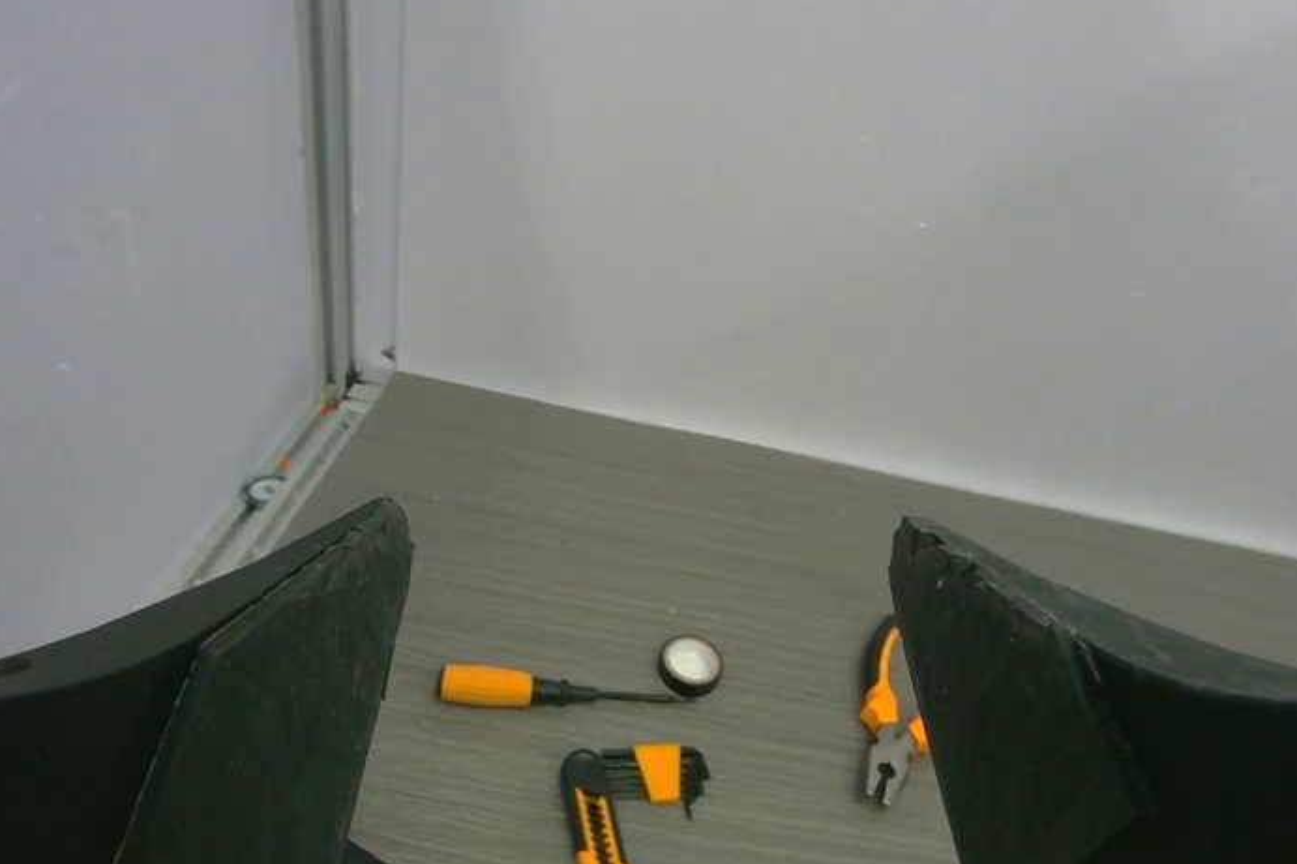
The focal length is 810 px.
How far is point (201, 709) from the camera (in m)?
0.082
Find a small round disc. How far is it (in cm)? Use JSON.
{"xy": [690, 656], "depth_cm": 53.4}
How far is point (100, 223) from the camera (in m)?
0.424
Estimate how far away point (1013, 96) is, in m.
0.612
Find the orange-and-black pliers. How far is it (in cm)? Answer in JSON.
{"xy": [900, 735], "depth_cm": 51.3}
